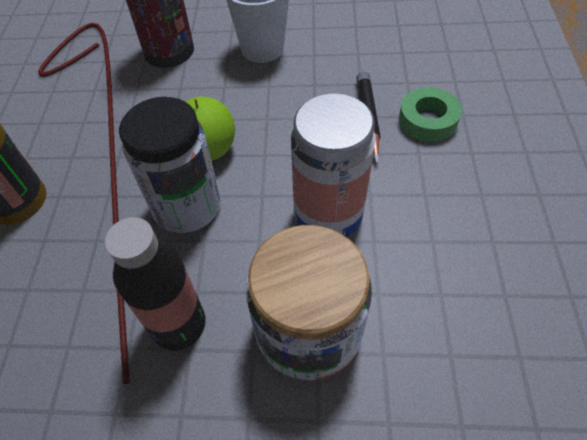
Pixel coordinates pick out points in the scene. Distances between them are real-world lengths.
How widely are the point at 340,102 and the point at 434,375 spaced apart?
0.732ft

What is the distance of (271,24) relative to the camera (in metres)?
0.556

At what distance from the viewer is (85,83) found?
0.595 m

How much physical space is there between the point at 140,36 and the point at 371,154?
0.349 meters

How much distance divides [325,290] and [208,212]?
6.80 inches

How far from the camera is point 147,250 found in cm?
30.3

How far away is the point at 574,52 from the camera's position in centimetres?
176.2

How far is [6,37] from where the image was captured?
65.1cm

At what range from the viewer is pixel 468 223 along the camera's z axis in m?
0.472

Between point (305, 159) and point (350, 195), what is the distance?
0.170ft

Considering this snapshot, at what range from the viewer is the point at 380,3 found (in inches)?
26.01

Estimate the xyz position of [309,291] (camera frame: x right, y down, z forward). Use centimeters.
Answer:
(1.0, 4.7, 33.0)

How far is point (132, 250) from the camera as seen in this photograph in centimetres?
30.1

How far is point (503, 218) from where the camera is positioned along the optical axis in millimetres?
474

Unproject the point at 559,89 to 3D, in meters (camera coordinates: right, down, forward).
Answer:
(0.288, -0.142, 0.564)

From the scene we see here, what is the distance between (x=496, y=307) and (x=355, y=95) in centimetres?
27.4

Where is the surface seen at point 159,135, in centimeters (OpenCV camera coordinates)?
(-10.4, -6.5, 38.4)

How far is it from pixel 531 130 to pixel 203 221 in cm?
34.9
